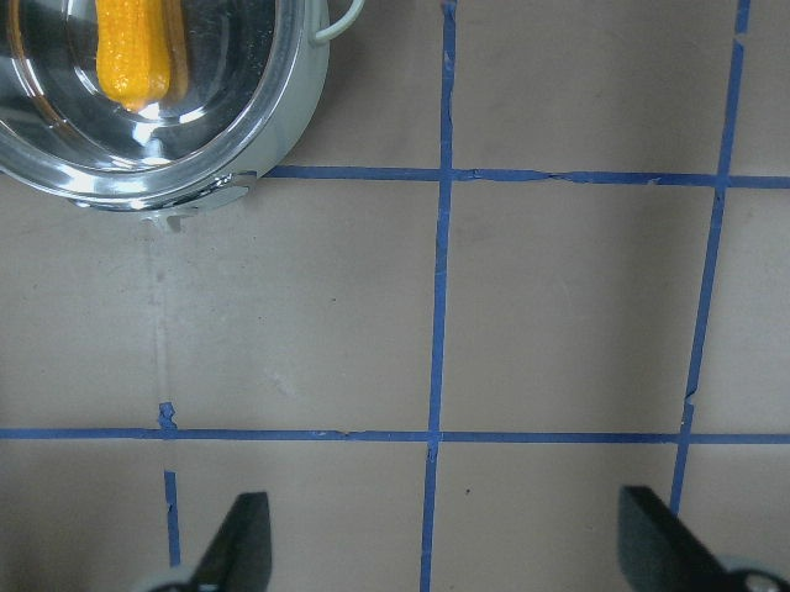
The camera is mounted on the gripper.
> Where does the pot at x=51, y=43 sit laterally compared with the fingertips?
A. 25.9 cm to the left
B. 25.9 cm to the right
A.
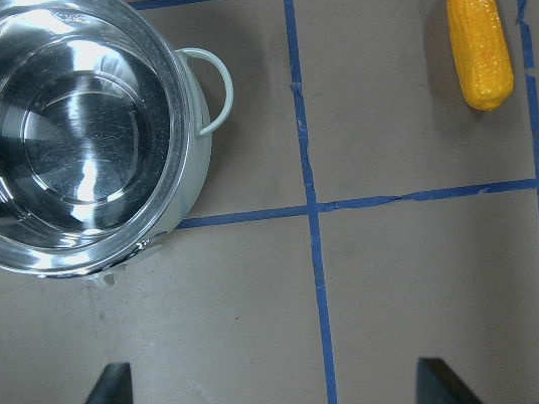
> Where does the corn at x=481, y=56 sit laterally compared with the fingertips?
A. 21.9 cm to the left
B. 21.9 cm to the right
B.
